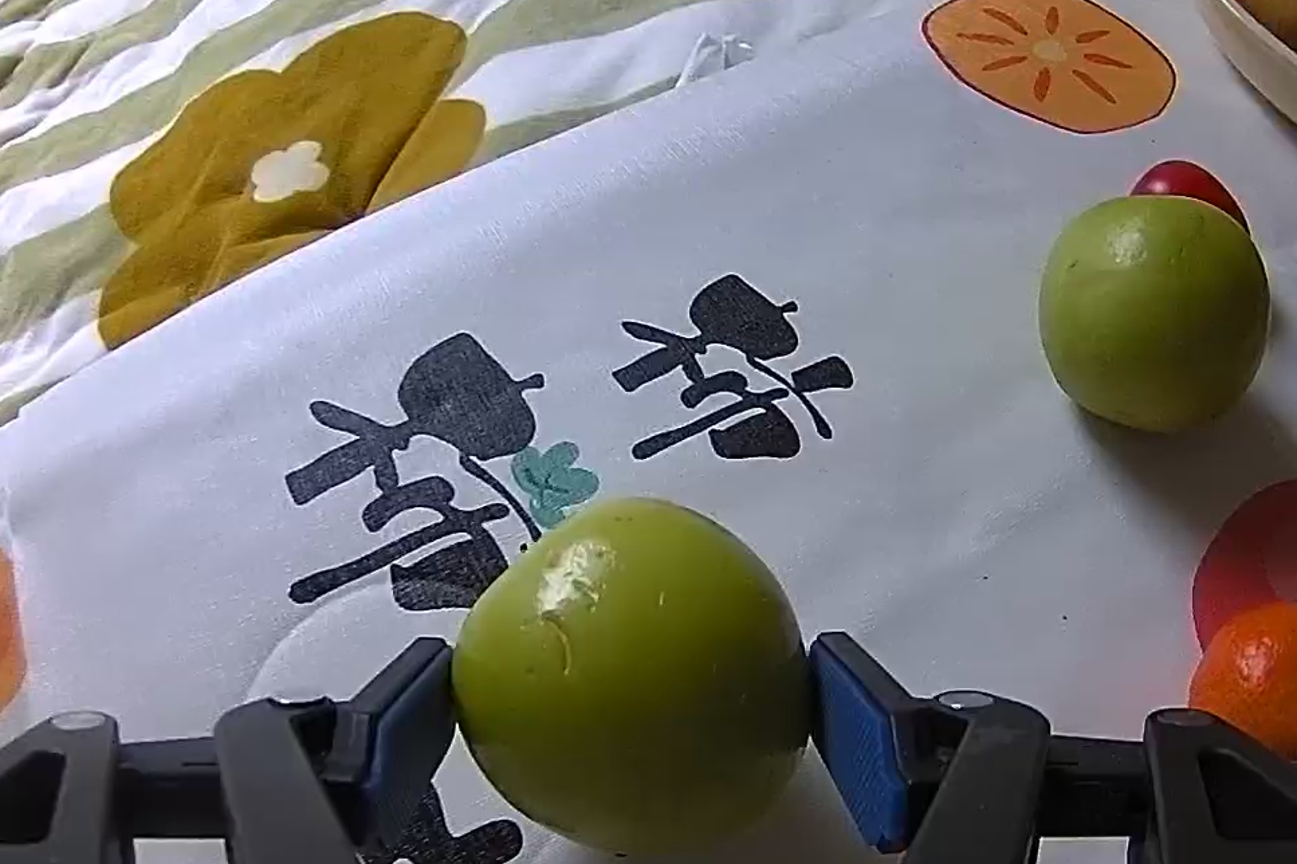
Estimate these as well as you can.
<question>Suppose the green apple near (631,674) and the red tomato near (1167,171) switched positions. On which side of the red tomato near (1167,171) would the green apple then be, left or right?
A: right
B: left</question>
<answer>A</answer>
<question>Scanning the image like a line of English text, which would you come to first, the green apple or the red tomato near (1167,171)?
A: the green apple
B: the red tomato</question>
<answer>A</answer>
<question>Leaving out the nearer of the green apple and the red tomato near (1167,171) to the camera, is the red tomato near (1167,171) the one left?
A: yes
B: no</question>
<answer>A</answer>
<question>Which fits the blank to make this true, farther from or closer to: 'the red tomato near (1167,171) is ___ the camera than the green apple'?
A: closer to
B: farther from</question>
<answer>B</answer>
